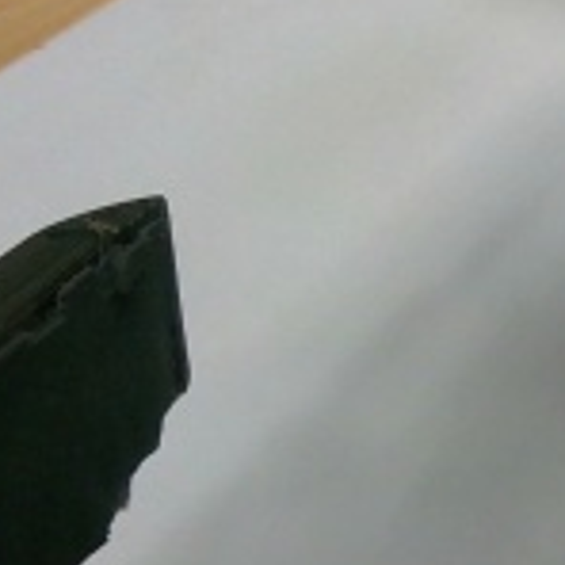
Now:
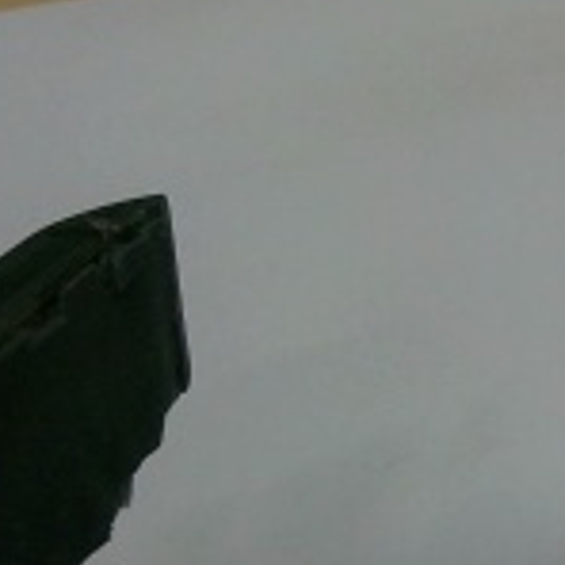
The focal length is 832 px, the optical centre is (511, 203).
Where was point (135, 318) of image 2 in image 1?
on the gripper
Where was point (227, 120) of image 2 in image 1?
out of view
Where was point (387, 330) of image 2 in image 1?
out of view
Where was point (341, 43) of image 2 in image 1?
out of view
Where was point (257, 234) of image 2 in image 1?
out of view
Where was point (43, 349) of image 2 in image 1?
on the gripper
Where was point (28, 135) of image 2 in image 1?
out of view
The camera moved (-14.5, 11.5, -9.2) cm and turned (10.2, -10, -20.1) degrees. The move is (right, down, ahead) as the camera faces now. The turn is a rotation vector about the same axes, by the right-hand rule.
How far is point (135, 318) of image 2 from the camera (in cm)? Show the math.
Match in image 1: it moves with the camera, so can't triangulate
Estimated depth ≈ 8.1 cm
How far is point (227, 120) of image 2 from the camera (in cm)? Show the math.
Match in image 1: out of view, so can't triangulate
Estimated depth ≈ 30.7 cm
